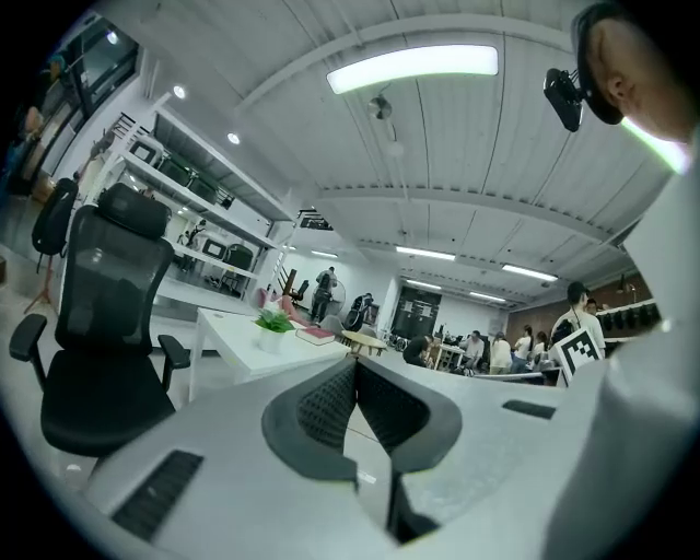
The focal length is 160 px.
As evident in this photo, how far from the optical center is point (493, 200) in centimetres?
162.8

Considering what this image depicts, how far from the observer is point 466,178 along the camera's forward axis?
1632 millimetres

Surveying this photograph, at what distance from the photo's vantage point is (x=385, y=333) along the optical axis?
5.079 m

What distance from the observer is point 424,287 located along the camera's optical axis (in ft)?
17.968

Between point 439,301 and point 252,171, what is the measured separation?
6010 millimetres

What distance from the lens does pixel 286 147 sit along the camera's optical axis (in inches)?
78.65

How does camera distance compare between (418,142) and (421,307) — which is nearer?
(418,142)

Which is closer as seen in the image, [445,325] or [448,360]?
[448,360]

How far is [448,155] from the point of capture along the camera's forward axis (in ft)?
4.760

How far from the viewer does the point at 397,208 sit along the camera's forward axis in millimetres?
2762

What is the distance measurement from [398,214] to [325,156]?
5.383 feet

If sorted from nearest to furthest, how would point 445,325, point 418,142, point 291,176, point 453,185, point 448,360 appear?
point 418,142, point 453,185, point 291,176, point 448,360, point 445,325

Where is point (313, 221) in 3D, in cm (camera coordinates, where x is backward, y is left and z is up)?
(-592.0, 146.7, 201.6)

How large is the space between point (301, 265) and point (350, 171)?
15.086 ft

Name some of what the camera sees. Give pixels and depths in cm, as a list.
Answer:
- plant (273, 323): 60.8 cm

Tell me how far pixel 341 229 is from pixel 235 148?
8.837 feet

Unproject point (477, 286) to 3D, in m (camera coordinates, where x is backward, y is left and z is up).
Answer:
(-4.543, -4.007, -0.352)

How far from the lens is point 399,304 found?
18.261 ft
